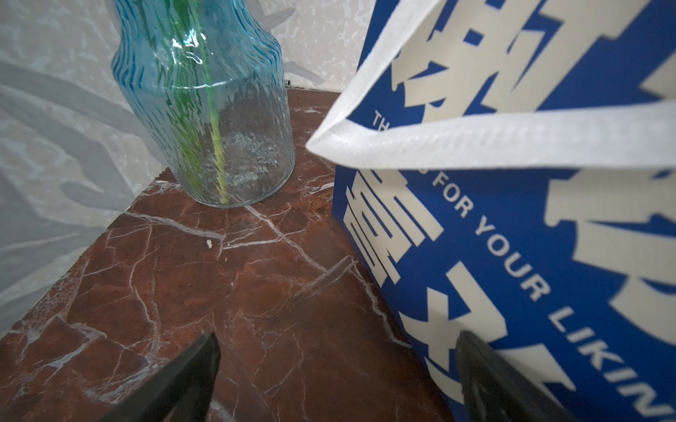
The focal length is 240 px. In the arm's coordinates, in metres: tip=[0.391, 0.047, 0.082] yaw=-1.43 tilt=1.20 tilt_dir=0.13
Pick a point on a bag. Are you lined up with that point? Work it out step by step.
Bag: pixel (526, 252)
Going straight down, the gripper lands at: (334, 378)
Error right in the picture ≈ 0.055 m
Error up in the picture ≈ 0.012 m
Picture right, in the arm's axes = (cos(yaw), sin(yaw)) = (cos(-1.43), sin(-1.43)) = (0.140, -0.990)
Picture up, in the arm's axes = (-sin(yaw), cos(yaw)) = (0.990, 0.140)
Move = error right * picture right + error up * picture up = 0.055 * (0.140, -0.990) + 0.012 * (0.990, 0.140) = (0.020, -0.053) m
Goal = tip + move = (0.391, 0.047) + (0.020, -0.053) = (0.411, -0.006) m
Distance to move = sqrt(0.020^2 + (-0.053)^2) = 0.057 m
Lined up (within 0.02 m)? 0.057 >= 0.02, so no
